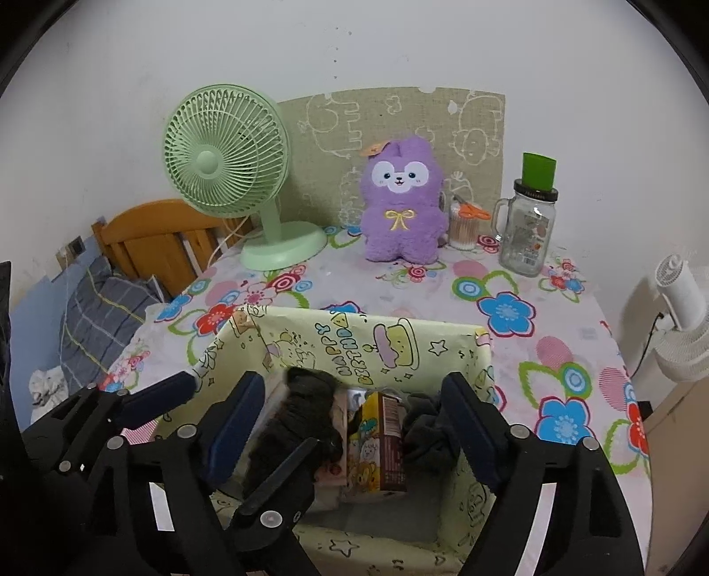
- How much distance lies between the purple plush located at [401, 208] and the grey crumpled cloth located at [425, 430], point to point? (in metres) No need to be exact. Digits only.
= 0.32
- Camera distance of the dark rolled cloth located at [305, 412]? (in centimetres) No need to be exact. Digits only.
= 16
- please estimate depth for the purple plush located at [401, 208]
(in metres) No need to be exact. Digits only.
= 0.39
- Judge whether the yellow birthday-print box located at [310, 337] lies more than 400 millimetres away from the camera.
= no
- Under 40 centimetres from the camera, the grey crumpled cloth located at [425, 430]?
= yes
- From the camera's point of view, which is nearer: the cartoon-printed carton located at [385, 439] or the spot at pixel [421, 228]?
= cartoon-printed carton located at [385, 439]
